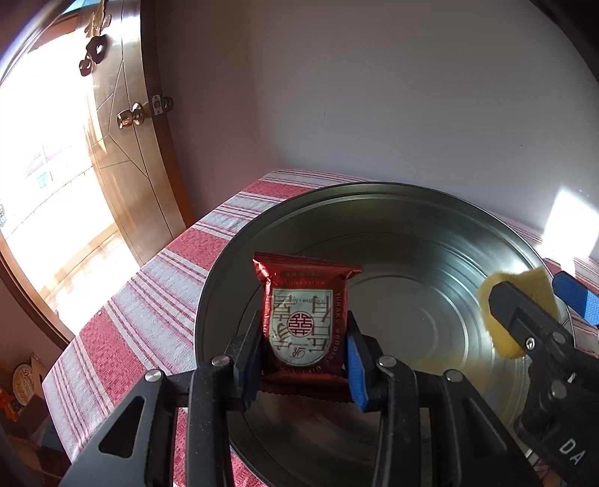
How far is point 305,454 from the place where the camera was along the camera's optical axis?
101mm

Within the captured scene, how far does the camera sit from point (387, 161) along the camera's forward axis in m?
0.375

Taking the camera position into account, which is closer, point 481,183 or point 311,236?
point 311,236

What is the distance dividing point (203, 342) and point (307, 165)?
43.5 centimetres

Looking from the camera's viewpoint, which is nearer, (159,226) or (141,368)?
(141,368)

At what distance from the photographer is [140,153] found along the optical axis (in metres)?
0.492

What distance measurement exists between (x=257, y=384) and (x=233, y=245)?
105mm

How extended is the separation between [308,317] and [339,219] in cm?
15.2

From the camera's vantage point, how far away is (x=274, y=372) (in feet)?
0.299

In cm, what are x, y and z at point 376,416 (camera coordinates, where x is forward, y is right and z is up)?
(11.8, 4.9, -10.3)

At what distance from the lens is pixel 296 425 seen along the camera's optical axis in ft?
0.387

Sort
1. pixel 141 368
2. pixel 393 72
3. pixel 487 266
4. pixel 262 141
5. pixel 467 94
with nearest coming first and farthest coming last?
pixel 141 368
pixel 487 266
pixel 467 94
pixel 393 72
pixel 262 141

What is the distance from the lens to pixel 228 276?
0.159 meters

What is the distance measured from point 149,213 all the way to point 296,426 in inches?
32.27

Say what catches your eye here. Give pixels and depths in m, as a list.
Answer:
- brass knob [131, 114]: 0.372 m
- red snack packet [303, 299]: 0.103 m
- round metal tin [411, 232]: 0.226 m

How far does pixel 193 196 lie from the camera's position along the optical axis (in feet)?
2.421

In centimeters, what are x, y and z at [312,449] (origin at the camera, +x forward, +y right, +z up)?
(10.4, 0.7, -11.6)

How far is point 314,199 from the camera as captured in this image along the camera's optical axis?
0.217 meters
